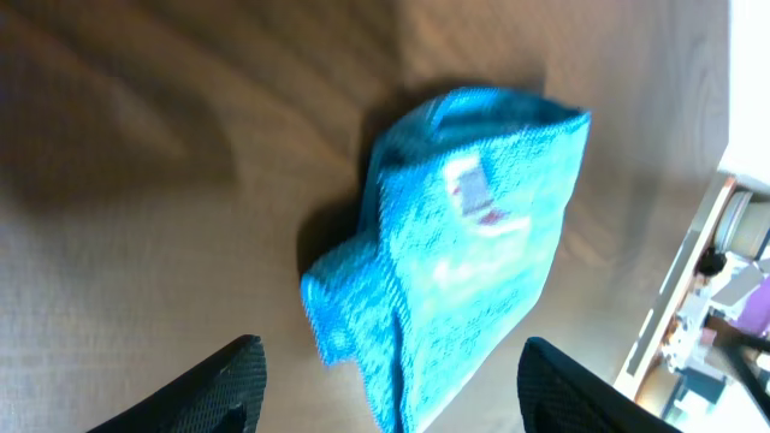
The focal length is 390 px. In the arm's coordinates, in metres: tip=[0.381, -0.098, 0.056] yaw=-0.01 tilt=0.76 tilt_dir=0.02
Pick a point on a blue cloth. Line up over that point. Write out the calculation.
Blue cloth: pixel (424, 289)
Going straight down, the gripper lands at: (252, 250)
Error right in the picture ≈ 0.052 m
Error up in the picture ≈ -0.022 m
Picture right, in the arm's axes = (cos(yaw), sin(yaw)) = (cos(-0.01), sin(-0.01)) = (1.000, -0.010)
Picture up, in the arm's axes = (-sin(yaw), cos(yaw)) = (0.010, 1.000)
Move = error right × picture right + error up × picture up = 0.052 × (1.000, -0.010) + (-0.022) × (0.010, 1.000) = (0.052, -0.023) m
Target = tip + move = (0.381, -0.098) + (0.052, -0.023) = (0.433, -0.121) m
Distance to move = √(0.052² + (-0.023)²) = 0.057 m
Lined up to begin with (within 0.02 m)? 0.057 ≥ 0.02, so no
